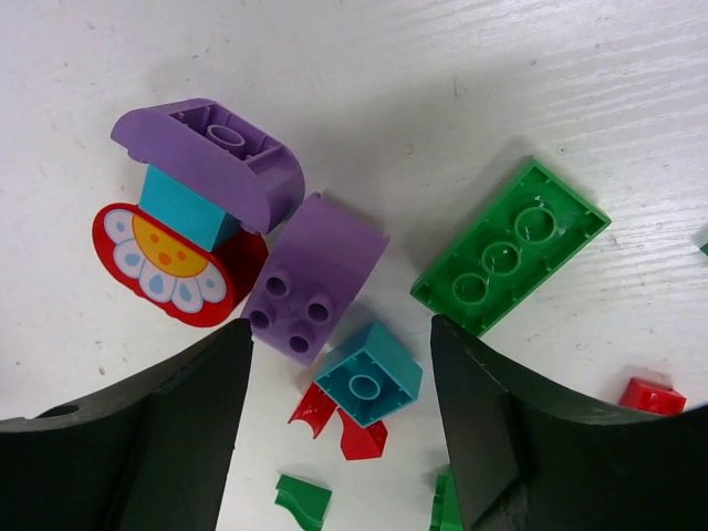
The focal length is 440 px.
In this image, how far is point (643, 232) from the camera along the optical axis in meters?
0.145

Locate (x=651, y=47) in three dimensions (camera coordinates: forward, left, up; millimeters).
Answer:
(123, -84, 63)

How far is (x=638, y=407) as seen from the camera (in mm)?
165

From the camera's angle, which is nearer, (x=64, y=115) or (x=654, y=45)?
(x=654, y=45)

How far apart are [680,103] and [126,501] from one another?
6.58 inches

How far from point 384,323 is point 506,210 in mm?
72

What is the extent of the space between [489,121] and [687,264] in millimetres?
83

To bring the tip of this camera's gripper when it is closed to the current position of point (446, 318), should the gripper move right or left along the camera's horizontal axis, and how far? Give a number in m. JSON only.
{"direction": "right", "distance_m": 0.034}

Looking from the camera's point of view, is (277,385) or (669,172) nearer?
(669,172)

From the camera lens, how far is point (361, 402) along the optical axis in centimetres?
18.7

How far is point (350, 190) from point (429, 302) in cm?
5.2

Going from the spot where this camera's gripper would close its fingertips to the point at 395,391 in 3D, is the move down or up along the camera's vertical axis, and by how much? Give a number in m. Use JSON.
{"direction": "down", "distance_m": 0.031}

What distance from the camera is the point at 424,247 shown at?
168mm

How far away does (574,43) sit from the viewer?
0.417 feet

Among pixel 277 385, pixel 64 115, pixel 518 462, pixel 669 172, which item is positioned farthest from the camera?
pixel 277 385

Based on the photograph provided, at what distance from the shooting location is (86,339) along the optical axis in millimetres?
250

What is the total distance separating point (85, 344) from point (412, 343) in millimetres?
193

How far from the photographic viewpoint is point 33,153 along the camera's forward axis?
200 mm

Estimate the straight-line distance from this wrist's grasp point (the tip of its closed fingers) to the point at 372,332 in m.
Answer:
0.031

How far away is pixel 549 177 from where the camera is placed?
0.133m

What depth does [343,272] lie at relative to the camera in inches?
5.58

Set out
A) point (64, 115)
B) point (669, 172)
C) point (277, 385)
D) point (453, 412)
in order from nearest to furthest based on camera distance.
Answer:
point (453, 412), point (669, 172), point (64, 115), point (277, 385)

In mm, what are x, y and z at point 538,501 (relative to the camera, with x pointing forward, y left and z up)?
(64, -27, -35)

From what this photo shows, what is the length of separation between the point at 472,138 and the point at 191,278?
0.114 m

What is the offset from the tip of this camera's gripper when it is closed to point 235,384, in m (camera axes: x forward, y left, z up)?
(-0.022, 0.030, -0.015)

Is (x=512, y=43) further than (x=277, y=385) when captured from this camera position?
No

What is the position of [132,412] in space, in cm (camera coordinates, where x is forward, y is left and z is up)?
(7.3, 3.8, -2.4)
